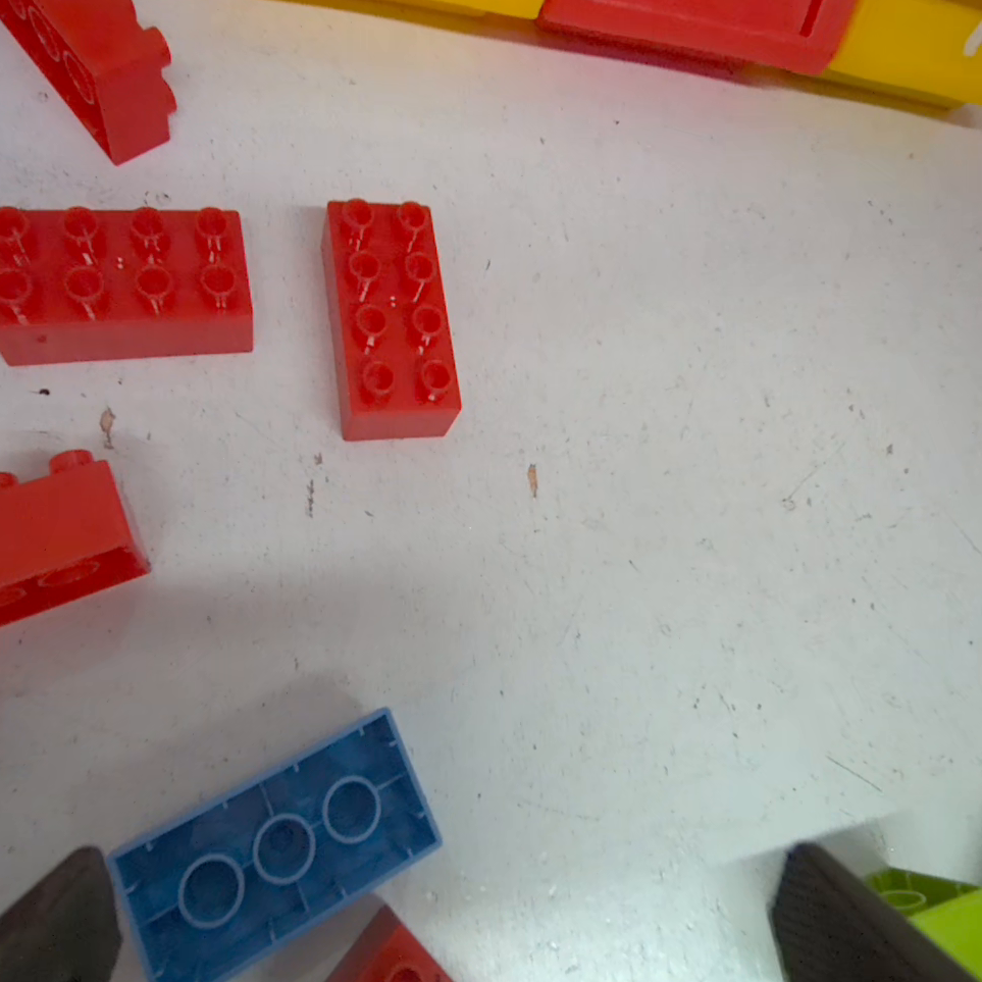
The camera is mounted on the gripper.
In the frame, is the blue lego brick at <266, 861> right or left of the jaws?
Answer: left
which vertical way in the frame should the gripper move to line up with the studs-up red brick at <381, 249>?
Answer: up
The studs-up red brick at <381, 249> is the goal: which vertical direction on screen gets the blue lego brick at <266, 861> there?
Answer: up
Is the studs-up red brick at <381, 249> left of the robot's gripper in this frame? True or false?
Answer: true
Moving forward 25 cm, would the gripper's fingertips go farther than the studs-up red brick at <381, 249>? True or false?
Answer: true
